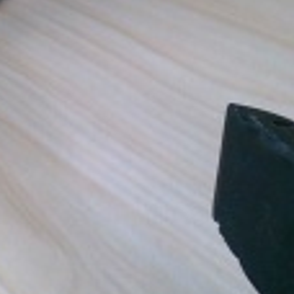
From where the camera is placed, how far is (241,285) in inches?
8.72

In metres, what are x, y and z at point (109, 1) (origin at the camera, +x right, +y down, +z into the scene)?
(-0.022, -0.084, 0.321)

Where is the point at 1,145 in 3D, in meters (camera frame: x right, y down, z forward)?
(-0.071, 0.000, 0.269)

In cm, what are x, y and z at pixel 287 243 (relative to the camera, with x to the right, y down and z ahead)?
(1.9, 1.4, 8.8)

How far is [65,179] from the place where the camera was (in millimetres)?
254

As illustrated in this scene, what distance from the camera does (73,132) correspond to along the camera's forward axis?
269 mm

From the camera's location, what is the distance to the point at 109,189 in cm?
24.9

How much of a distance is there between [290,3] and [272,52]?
3.5cm

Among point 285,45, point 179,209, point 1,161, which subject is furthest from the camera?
point 285,45

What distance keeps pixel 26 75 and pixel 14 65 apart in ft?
0.04

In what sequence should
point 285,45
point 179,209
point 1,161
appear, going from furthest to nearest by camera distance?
1. point 285,45
2. point 1,161
3. point 179,209

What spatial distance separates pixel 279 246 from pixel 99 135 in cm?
18.2

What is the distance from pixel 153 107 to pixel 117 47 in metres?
0.05

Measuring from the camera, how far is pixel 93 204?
0.805 ft

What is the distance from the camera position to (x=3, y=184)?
255 millimetres

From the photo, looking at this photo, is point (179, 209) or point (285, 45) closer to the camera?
point (179, 209)

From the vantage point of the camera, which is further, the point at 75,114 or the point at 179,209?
the point at 75,114

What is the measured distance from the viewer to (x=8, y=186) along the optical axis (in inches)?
10.01

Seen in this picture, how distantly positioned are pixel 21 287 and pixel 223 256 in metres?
0.08

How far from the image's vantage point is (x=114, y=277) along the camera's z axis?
0.23m

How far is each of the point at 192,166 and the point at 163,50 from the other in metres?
0.07

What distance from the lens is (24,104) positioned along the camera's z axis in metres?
0.28
